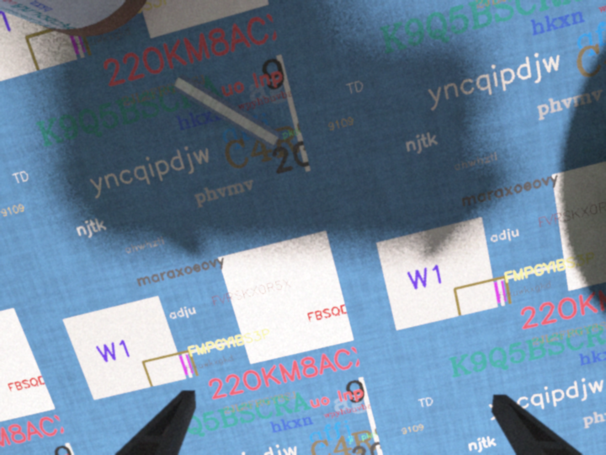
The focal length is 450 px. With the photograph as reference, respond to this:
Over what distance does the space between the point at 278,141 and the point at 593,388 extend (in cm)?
19.2

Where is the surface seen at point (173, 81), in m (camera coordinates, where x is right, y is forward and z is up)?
(-0.055, 0.194, 0.062)

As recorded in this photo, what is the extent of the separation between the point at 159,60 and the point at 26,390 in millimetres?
173

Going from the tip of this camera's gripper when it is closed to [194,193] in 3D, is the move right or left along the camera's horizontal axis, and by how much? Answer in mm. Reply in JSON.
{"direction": "left", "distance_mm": 61}

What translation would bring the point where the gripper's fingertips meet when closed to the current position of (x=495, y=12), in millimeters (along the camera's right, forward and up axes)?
(67, 49, 140)

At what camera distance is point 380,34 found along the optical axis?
0.19m

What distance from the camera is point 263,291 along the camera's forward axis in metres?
0.21

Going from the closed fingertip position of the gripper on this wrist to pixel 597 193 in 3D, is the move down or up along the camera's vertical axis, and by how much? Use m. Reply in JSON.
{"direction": "up", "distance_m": 0.067}

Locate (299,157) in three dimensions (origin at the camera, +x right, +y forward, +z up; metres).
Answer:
(-0.002, 0.200, 0.031)

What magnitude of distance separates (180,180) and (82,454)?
0.15 m

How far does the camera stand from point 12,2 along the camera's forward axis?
14.0 centimetres

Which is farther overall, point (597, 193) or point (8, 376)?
point (8, 376)

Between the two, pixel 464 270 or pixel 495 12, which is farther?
pixel 464 270

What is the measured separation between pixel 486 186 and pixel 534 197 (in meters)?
0.02

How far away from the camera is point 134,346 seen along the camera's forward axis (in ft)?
0.72

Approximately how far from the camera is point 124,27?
19.0cm

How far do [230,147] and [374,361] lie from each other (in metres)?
0.12

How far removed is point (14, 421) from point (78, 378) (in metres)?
0.04

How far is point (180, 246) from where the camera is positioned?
209 millimetres

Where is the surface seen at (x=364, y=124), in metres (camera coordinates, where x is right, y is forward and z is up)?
(0.027, 0.196, 0.045)

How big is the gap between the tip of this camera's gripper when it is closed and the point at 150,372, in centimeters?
12.4

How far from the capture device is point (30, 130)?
0.20m

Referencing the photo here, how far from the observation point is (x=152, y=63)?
0.19 m

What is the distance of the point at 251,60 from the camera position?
191 millimetres
